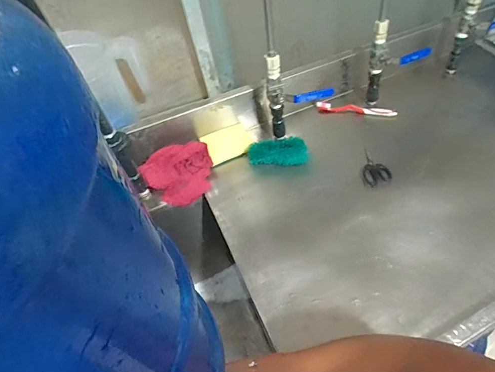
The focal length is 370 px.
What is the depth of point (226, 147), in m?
0.785
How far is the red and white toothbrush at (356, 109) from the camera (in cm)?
85.5
